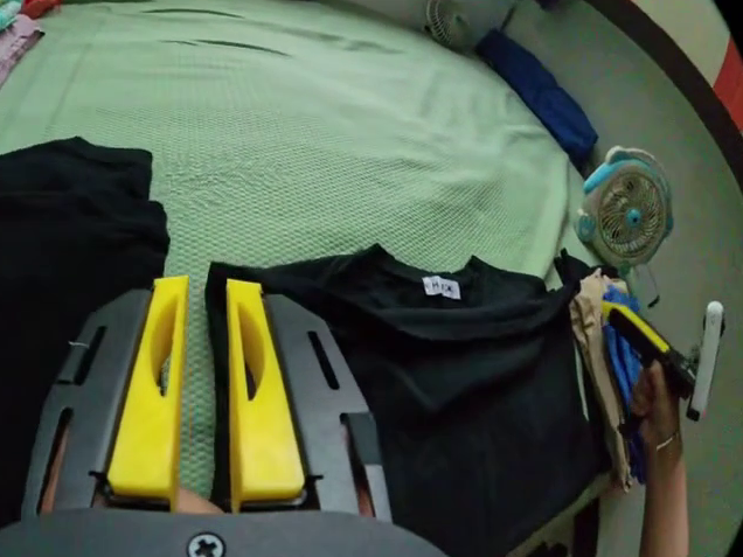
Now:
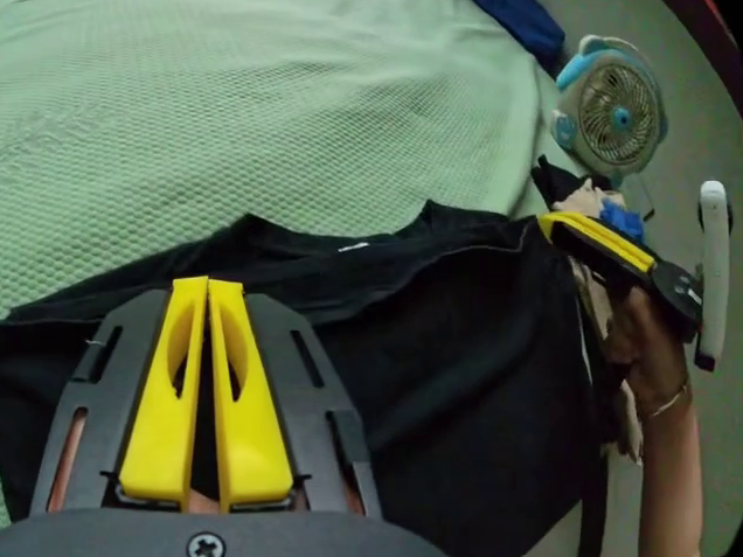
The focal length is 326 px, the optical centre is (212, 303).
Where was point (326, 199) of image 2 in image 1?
[424, 266]
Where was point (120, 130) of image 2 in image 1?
[294, 187]
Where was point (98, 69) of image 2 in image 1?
[265, 131]
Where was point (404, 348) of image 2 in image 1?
[469, 370]
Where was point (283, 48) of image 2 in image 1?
[390, 144]
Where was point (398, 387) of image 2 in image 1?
[464, 395]
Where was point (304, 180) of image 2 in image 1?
[411, 250]
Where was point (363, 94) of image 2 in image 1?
[444, 191]
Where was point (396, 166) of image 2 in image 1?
[464, 249]
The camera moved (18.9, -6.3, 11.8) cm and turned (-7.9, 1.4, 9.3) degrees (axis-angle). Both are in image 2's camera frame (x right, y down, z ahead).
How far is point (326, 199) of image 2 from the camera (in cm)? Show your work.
Match in image 1: (424, 266)
Lens distortion: too large to triangulate
Depth ≈ 34.3 cm
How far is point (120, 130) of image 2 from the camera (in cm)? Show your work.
Match in image 1: (294, 187)
Lens distortion: too large to triangulate
Depth ≈ 34.2 cm
